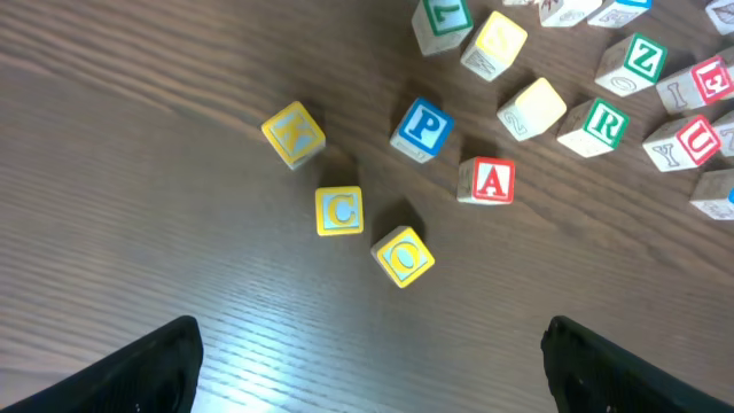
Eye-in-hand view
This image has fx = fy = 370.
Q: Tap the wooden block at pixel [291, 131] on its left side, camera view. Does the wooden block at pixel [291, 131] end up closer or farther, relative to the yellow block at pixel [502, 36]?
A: closer
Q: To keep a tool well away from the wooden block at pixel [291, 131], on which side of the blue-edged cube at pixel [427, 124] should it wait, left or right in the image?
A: right
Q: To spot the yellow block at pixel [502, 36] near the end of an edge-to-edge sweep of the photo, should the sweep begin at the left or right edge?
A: left
